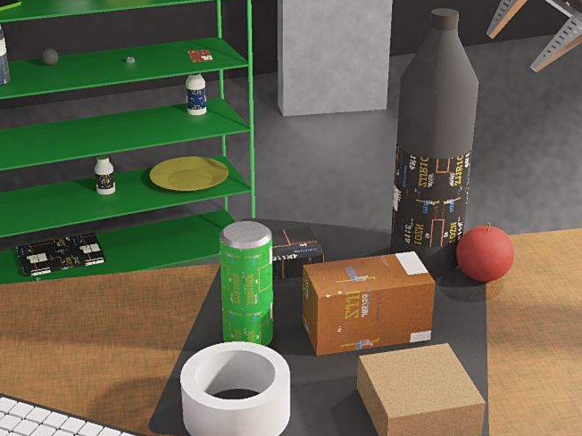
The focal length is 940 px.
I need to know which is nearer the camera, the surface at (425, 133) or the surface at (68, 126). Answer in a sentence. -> It looks like the surface at (425, 133) is nearer.
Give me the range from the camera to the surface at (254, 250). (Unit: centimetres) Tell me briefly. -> Somewhere near 94.1 centimetres.
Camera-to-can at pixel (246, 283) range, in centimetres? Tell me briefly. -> Maybe 95.7 centimetres.
